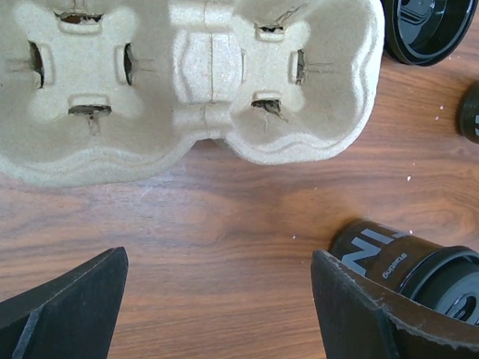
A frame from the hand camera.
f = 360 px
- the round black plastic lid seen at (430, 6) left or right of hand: Right
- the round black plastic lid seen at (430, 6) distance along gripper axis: 216 mm
